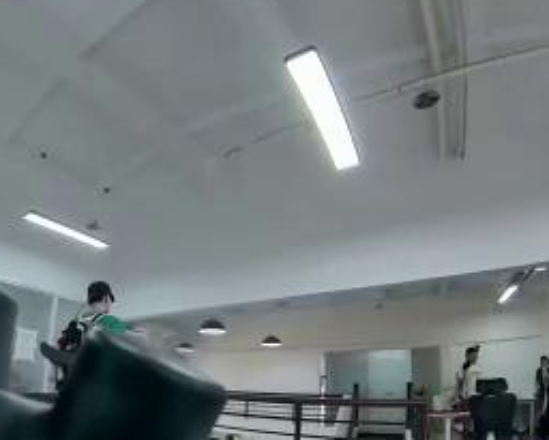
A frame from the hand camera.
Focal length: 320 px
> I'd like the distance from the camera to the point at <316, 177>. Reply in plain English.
The camera is 465cm from the point at <316, 177>.
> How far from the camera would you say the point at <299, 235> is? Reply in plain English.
It's roughly 462cm from the lens.
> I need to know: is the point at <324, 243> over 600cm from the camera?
No
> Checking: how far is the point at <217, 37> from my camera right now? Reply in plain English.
About 297cm from the camera.
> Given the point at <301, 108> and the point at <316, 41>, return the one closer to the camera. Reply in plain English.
The point at <316, 41>, it seems.
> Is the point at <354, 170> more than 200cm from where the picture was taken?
Yes
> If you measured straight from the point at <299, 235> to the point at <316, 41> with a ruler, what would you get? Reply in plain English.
I get 234cm.
